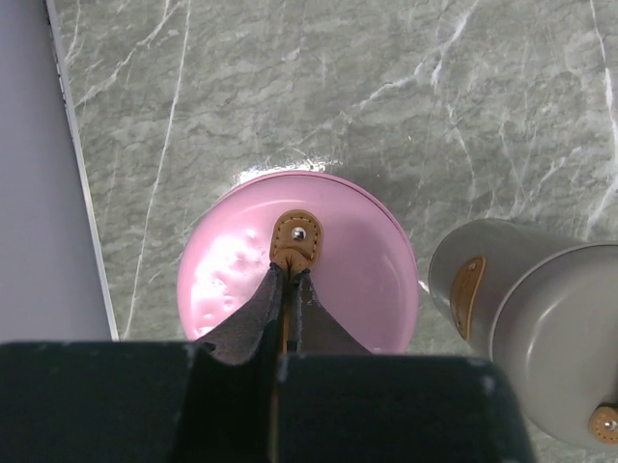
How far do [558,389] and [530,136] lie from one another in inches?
8.73

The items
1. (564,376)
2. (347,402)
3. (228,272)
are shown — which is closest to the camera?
(347,402)

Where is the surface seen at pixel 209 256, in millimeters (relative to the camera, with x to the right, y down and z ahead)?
(-41, 9, 156)

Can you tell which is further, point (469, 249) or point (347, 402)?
point (469, 249)

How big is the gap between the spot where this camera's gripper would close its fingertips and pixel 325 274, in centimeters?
1.3

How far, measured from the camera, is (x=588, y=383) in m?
0.181

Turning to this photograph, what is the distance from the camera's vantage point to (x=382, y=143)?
0.329 m

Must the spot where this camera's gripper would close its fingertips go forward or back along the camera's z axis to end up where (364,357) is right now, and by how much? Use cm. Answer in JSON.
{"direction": "back", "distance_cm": 11.6}

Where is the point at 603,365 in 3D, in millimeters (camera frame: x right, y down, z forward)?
(140, 62, 178)

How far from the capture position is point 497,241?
10.20 inches

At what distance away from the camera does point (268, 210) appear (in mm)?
148

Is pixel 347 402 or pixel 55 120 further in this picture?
pixel 55 120

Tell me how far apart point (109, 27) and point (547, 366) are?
40.7 cm

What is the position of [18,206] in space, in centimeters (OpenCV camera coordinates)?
(-23.9, -2.2, 30.9)

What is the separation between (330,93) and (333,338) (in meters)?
0.283

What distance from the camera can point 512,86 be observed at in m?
0.316

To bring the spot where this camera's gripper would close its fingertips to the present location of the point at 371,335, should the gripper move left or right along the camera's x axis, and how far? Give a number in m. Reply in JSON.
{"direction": "right", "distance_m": 0.032}

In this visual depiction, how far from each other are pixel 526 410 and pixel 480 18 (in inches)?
11.66

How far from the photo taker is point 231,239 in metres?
0.153

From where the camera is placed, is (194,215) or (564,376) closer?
(564,376)

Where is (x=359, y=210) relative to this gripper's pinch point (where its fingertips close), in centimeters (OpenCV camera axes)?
(2.6, -2.7, 0.1)

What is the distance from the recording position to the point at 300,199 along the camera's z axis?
5.82 inches

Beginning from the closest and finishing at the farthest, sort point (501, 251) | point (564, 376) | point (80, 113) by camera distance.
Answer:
1. point (564, 376)
2. point (501, 251)
3. point (80, 113)

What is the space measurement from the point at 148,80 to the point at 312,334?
326 mm

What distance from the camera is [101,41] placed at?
32.9 cm

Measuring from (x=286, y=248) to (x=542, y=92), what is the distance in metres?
0.296

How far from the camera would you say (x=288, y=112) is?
0.330 metres
